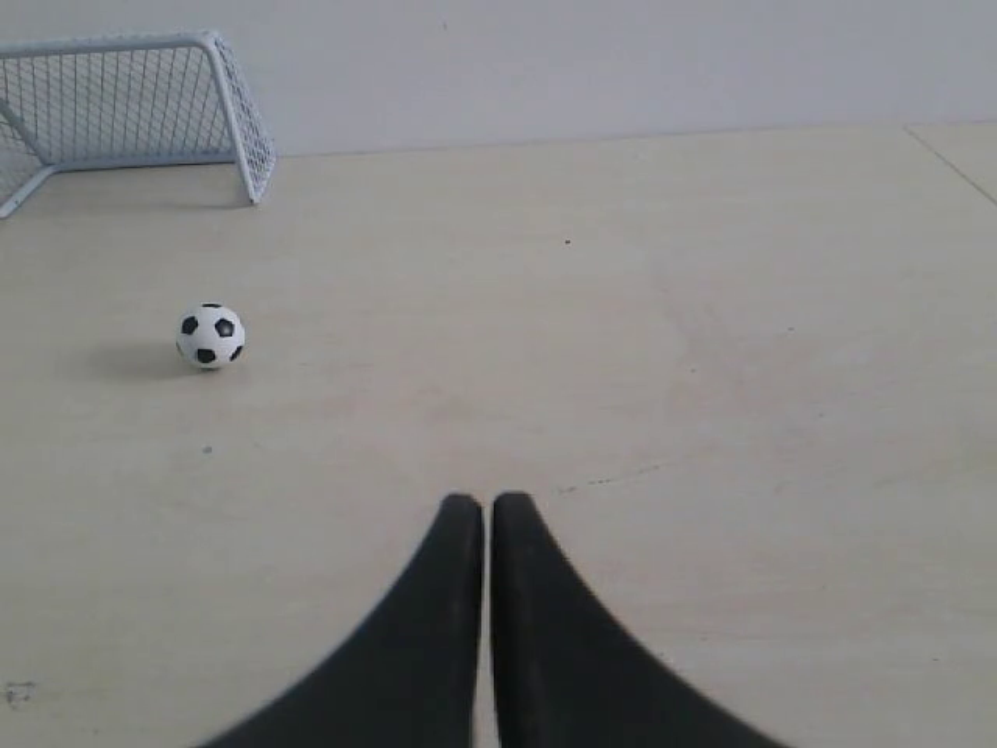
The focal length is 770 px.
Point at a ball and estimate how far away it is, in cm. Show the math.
Position in the image: (211, 337)
Edge pixels: (196, 308), (225, 365)
Size in pixels = sqrt((225 - 196)^2 + (365 - 308)^2) = 64 px
True size ≈ 3.4 cm
Depth = focal length * true size / size in pixels = 770 * 3.4 / 64 = 40.9 cm
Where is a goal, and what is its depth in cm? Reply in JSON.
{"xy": [133, 102], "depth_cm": 62.3}
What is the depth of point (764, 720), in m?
0.264
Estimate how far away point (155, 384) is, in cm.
42.6
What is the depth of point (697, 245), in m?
0.518
